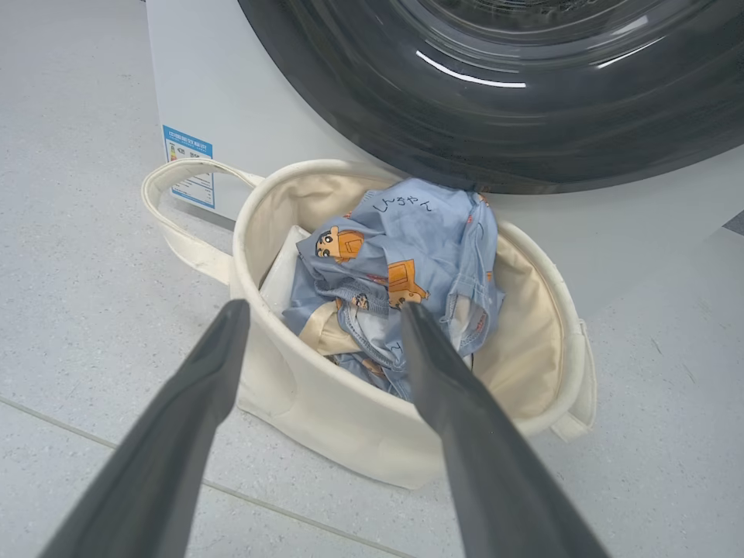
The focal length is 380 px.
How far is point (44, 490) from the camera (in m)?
0.36
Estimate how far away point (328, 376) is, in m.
0.27
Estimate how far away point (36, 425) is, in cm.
38.7
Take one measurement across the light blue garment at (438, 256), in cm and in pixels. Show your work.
Physical size ≈ 17.7 cm
Opposite edges: (343, 329), (493, 215)
Size in pixels = √((493 − 343)² + (329 − 215)²) = 188 px
